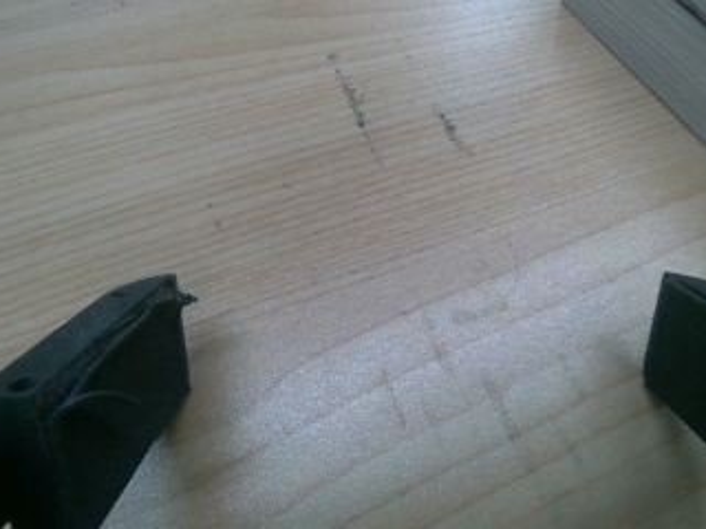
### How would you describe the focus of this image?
Slightly soft and grainy

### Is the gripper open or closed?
The gripper is open, with its two black fingers set well apart.

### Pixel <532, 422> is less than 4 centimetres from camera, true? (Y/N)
N

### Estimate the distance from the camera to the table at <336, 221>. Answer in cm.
11.5 centimetres

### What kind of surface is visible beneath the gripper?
A light surface with wood grain and dark scuff marks

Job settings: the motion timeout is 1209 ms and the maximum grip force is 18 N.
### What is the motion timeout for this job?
1209 ms

